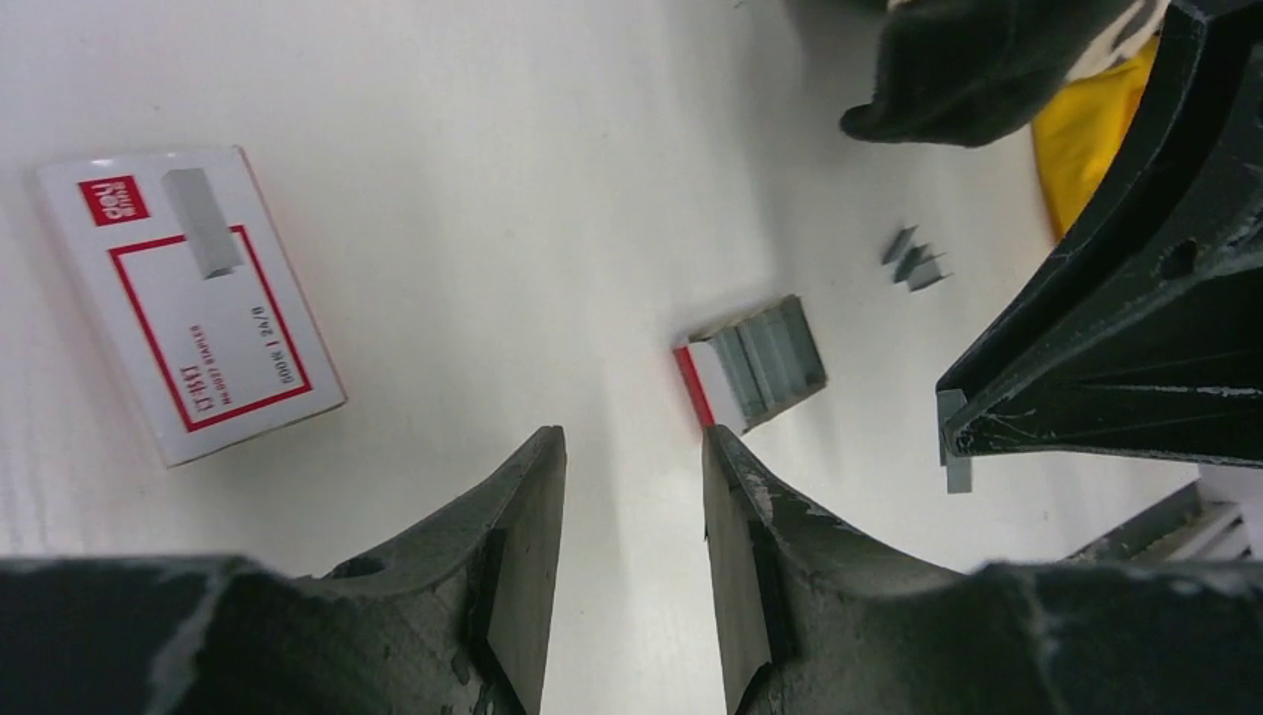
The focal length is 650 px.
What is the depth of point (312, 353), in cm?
15.6
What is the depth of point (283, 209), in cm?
16.9
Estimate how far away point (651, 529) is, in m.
0.219
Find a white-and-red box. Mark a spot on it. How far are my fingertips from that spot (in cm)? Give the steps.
Where the fingertips would meet: at (633, 440), depth: about 14.9 cm
White-and-red box: at (173, 252), depth: about 14.3 cm
Forward = object depth - fingertip depth = 14.3 - 14.9 = -0.6 cm
Right of the fingertips: about -10.3 cm
Down from the fingertips: about -4.3 cm
Straight-line distance = sqrt(forward^2 + right^2 + down^2) = sqrt((-0.6)^2 + (-10.3)^2 + (-4.3)^2) = 11.2 cm
